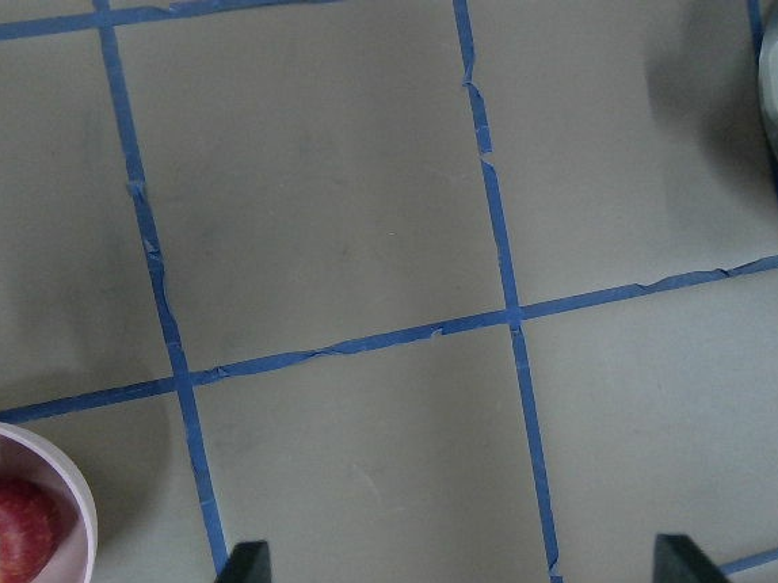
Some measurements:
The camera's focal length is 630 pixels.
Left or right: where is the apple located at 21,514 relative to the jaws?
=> left
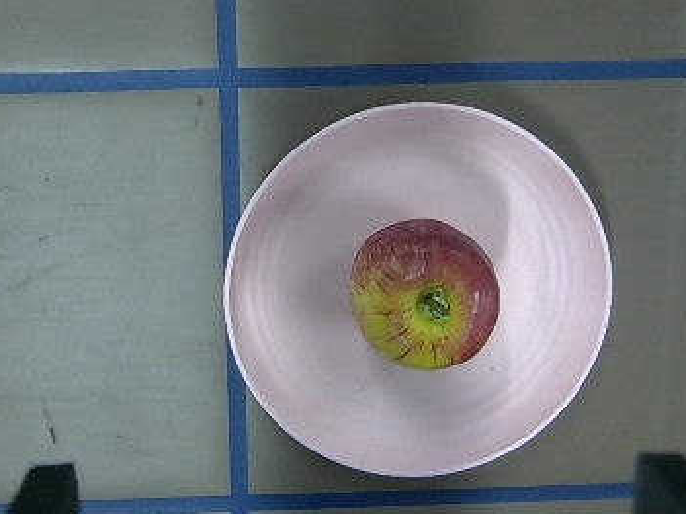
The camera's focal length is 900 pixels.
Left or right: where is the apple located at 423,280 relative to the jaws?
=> right
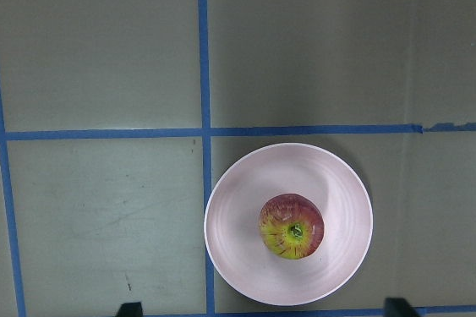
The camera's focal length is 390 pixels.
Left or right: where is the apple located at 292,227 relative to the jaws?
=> right
